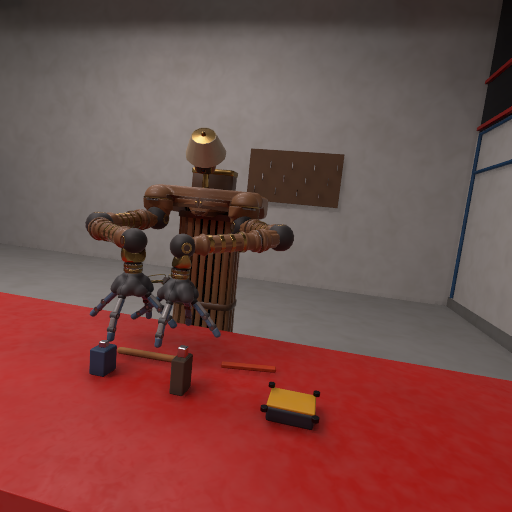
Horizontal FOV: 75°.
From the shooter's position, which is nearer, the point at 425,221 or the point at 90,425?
the point at 90,425

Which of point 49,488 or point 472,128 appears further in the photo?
point 472,128

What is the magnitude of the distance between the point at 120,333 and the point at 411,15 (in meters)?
7.170

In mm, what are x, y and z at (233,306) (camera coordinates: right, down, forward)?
(-133, 299, 1978)

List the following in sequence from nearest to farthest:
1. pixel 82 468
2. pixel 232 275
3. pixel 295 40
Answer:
pixel 82 468, pixel 232 275, pixel 295 40

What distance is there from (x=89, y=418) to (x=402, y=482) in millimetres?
695

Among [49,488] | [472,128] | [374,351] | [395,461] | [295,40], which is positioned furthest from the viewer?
[295,40]

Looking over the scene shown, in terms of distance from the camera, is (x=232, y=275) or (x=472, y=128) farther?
(x=472, y=128)

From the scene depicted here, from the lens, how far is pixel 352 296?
6229 mm

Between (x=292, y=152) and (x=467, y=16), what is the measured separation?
11.918 feet

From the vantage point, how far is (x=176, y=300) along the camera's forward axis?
1.040 meters

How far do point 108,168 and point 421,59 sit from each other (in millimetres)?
6495

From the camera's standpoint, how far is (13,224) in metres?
7.983

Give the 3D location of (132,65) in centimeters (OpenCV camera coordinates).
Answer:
(-257.3, -397.0, 696.3)

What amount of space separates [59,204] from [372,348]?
736.2 centimetres

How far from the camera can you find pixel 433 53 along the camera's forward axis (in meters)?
5.828

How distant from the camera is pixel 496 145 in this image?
5090mm

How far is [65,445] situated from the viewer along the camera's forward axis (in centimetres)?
68.4

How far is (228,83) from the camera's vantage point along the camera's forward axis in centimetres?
660.0

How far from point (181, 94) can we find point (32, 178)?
406.0cm

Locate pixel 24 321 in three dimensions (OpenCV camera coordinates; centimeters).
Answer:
(-90.3, 25.6, 130.4)

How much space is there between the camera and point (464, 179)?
593.6cm

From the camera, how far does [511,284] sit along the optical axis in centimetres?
423.3
